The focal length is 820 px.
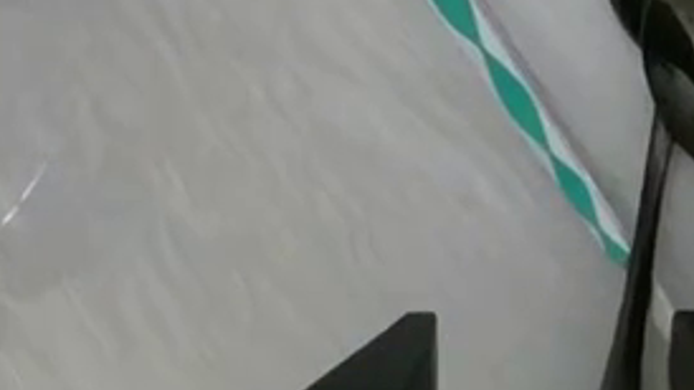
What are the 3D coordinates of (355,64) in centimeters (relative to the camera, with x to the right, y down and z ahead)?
(0.3, -3.4, 21.4)

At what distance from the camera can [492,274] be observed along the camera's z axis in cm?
19.7

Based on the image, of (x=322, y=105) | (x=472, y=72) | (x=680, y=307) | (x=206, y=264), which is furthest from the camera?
(x=206, y=264)

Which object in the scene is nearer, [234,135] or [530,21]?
[530,21]

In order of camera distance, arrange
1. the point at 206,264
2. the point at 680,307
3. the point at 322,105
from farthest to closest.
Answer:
1. the point at 206,264
2. the point at 322,105
3. the point at 680,307

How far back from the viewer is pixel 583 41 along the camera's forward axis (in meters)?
0.184

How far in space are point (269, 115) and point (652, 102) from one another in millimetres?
103

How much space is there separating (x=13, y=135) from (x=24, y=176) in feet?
0.044

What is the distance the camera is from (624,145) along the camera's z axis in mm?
179

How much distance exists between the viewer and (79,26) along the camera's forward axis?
0.262 m

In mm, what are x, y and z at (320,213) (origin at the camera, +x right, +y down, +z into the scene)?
(-6, 5, 221)

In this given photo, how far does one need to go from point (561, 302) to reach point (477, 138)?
4.4cm

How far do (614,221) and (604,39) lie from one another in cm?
4.2

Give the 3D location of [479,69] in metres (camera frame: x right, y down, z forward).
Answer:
(0.032, -0.030, 0.191)

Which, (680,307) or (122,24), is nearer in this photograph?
(680,307)

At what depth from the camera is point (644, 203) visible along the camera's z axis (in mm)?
173

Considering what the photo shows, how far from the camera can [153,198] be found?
25.0 cm

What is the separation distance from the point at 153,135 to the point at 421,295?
0.095 meters

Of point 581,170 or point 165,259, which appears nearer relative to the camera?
point 581,170

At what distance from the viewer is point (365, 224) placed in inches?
8.45

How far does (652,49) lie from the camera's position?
0.167 m

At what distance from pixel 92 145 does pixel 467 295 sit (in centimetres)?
12.8

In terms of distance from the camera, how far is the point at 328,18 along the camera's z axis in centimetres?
21.8
